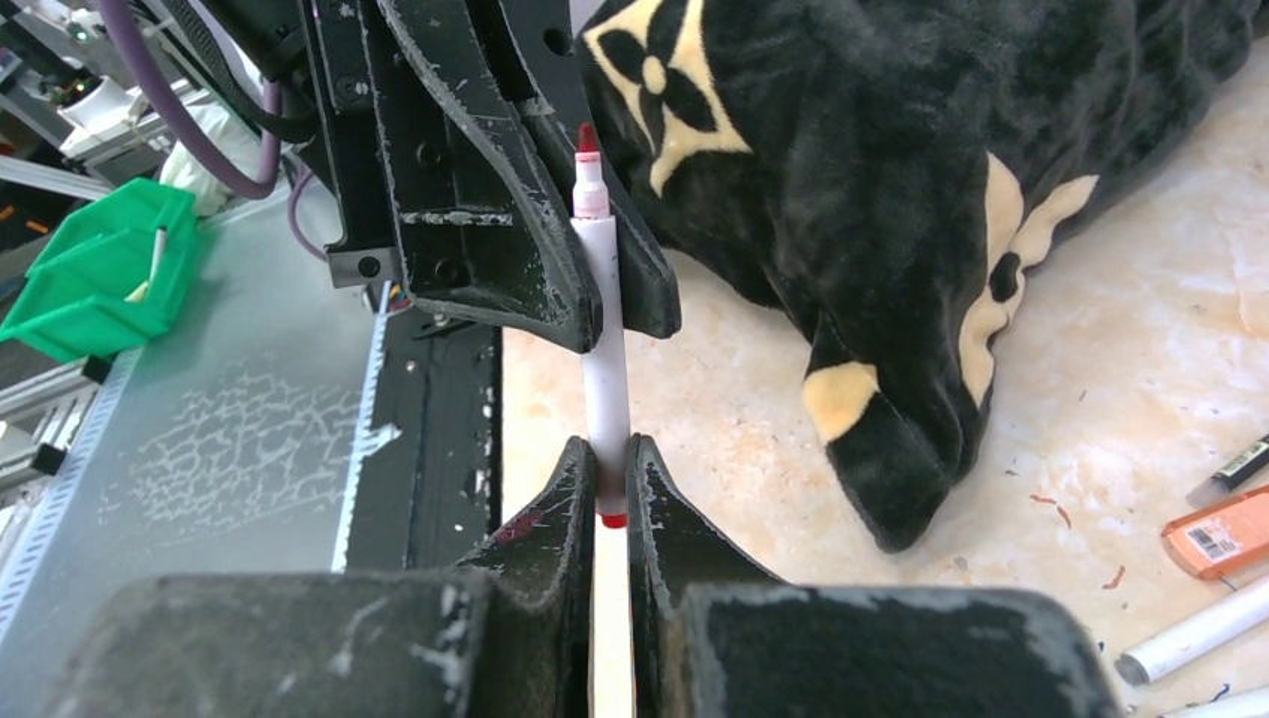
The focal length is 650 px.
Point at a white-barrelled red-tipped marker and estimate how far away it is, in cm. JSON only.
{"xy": [593, 216], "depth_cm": 12.6}
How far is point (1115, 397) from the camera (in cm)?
34.7
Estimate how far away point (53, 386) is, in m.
0.738
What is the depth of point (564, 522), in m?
0.095
